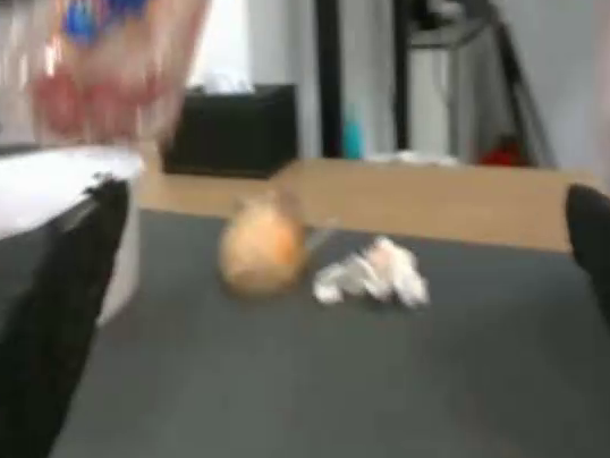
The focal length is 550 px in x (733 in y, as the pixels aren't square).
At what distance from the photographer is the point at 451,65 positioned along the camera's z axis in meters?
2.180

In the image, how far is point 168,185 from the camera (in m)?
0.878

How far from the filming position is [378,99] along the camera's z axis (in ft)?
5.153

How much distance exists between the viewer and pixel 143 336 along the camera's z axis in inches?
18.91

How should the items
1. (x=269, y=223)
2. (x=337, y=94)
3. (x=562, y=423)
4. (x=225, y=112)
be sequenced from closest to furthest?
1. (x=562, y=423)
2. (x=269, y=223)
3. (x=225, y=112)
4. (x=337, y=94)

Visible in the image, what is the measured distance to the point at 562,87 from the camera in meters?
2.763

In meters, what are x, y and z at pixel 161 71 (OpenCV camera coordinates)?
(-0.071, -0.059, 0.272)

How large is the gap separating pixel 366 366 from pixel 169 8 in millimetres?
237

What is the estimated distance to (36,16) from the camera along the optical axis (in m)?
0.274

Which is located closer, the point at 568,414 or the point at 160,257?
the point at 568,414

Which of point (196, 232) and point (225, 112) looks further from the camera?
point (225, 112)

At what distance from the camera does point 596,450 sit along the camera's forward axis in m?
0.322

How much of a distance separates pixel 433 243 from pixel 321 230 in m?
0.130

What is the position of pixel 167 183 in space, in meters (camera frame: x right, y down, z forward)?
(-0.222, -0.057, 0.890)

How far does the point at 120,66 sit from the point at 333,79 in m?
0.853

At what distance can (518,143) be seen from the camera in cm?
275.1

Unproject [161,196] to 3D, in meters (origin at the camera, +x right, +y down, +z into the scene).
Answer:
(-0.217, -0.038, 0.834)

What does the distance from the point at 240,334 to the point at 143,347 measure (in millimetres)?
83

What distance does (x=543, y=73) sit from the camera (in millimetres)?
2789

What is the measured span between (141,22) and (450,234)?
0.421 metres

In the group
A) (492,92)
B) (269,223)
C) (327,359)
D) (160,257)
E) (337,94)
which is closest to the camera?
(327,359)

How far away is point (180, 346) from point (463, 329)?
0.754 feet

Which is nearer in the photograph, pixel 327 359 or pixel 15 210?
pixel 327 359
